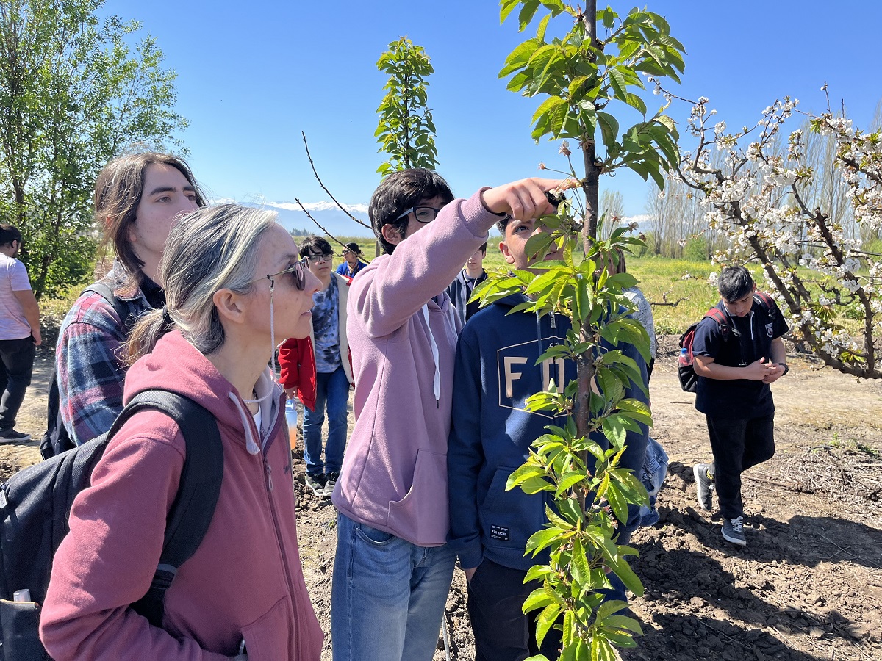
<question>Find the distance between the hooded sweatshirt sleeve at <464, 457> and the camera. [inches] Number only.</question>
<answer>59.9</answer>
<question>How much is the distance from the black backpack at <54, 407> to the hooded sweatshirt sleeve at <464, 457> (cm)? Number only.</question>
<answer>88.9</answer>
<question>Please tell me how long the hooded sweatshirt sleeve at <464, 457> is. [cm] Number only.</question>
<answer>54.5</answer>
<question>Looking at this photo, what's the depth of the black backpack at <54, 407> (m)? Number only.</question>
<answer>1.404</answer>
